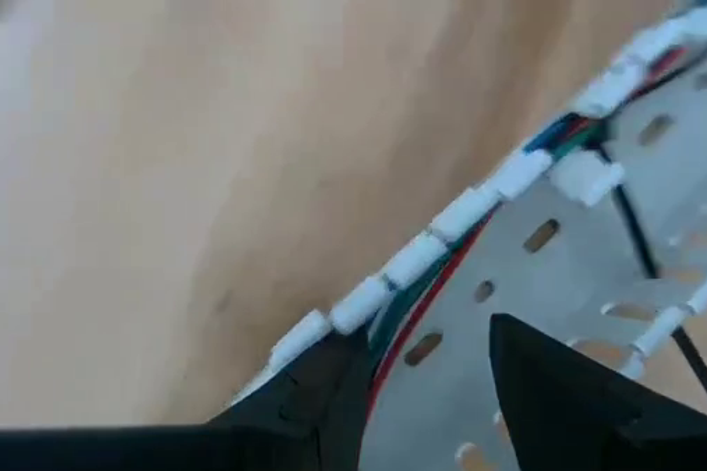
Tell me how to nudge the arm so it's aiming right at the small labelled plug near (584,176). I need it in cm. Answer in a sentence.
Answer: The lateral and vertical move bringing the gripper in line with the small labelled plug near (584,176) is 3.8 centimeters right and 3.6 centimeters up.
How far must the end effector move forward until its tips are level with the small labelled plug near (584,176) (cm)? Answer in a sentence.
Answer: The approach depth from the fingertips to the small labelled plug near (584,176) is about 1.5 centimeters.
